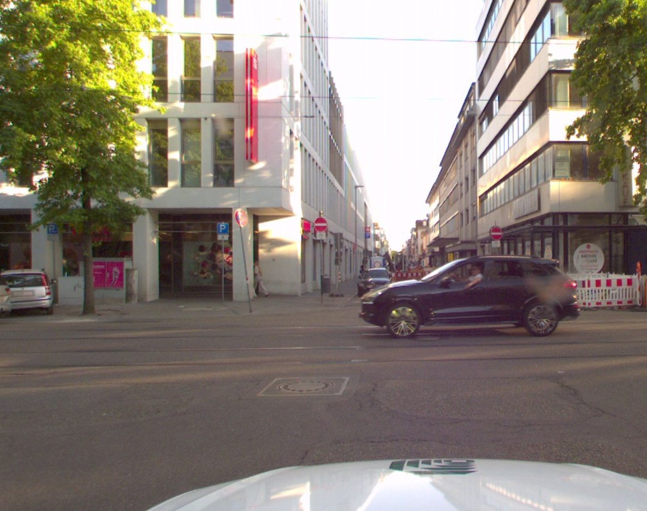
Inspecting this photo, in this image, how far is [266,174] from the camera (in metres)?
22.3

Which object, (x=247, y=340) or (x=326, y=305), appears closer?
(x=247, y=340)

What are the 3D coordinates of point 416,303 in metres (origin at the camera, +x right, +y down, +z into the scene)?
(2.00, 0.99, 10.69)

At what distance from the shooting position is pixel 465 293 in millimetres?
10554

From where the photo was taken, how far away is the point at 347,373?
24.3ft

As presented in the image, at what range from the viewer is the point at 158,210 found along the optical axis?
24055 mm

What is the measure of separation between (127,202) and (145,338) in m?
8.55

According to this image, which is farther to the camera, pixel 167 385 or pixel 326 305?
pixel 326 305

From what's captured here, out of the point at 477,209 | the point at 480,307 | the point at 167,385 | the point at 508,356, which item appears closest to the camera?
the point at 167,385

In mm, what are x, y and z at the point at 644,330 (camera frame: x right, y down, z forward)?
(6835, 1593, 10013)

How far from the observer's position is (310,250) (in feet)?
97.0

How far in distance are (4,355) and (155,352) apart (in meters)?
2.48

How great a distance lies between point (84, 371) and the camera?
8.54 meters

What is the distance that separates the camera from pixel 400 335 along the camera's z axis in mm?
10782

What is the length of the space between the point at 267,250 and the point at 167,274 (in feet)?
15.9

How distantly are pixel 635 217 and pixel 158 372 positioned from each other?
1975cm

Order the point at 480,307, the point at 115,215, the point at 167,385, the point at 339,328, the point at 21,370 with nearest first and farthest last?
the point at 167,385 < the point at 21,370 < the point at 480,307 < the point at 339,328 < the point at 115,215

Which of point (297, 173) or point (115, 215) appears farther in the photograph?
point (297, 173)

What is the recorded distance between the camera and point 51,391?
7.13m

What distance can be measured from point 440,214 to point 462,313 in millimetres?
68847

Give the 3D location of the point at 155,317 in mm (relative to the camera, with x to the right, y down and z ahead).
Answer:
(-5155, 1976, 18138)

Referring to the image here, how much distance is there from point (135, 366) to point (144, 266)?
15.0m

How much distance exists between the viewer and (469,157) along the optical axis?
4576 cm
